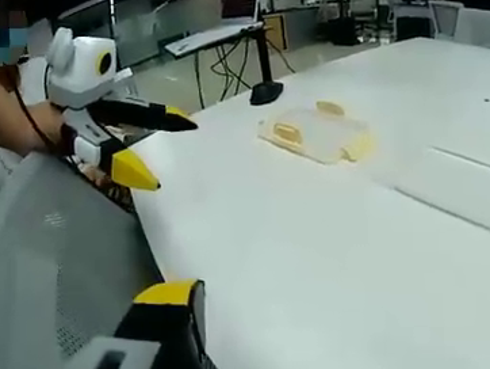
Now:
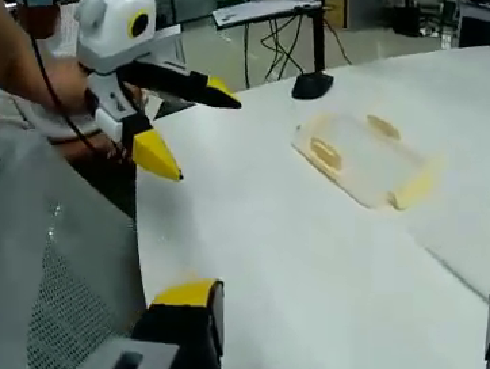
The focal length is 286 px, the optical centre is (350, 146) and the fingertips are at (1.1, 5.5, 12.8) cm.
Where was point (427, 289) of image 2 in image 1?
[387, 209]
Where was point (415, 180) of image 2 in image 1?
[362, 139]
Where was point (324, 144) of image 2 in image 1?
[285, 125]
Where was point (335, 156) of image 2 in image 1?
[295, 132]
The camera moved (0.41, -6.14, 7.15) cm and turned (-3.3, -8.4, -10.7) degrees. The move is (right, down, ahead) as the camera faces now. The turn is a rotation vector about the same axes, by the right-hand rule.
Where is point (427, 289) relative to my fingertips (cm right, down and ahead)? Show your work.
Match in image 1: (387, 209)
Lens distortion: too large to triangulate
Depth by eye ≈ 21.1 cm
Right of the camera ≈ 6.4 cm
Down from the camera ≈ 11.9 cm
From the fingertips = (right, down, depth) − fingertips = (6.4, 11.9, 21.1) − (1.1, 5.5, 12.8) = (5.3, 6.4, 8.3) cm
Between the fingers? no
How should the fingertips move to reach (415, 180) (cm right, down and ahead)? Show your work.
Match in image 1: (362, 139)
Lens distortion: small
Corrected for the turn = (362, 139) rotated by (3.3, 8.4, 10.7) degrees = (407, 129)
Parallax in y = 129 − 180 = -51 px
Pixels from centre = 129 − 146 = -17 px
Depth = (focal length × move down − pixels from centre × move ahead) / parallax = (286 × (-6.14) − (-17) × 7.15) / (-51) = (-1756.04 − (-121.55)) / (-51) = -1634.49 / (-51) = 32.0 cm
Right of the camera ≈ 7.6 cm
Down from the camera ≈ 3.8 cm
From the fingertips = (right, down, depth) − fingertips = (7.6, 3.8, 32.0) − (1.1, 5.5, 12.8) = (6.5, -1.7, 19.2) cm
Between the fingers? no
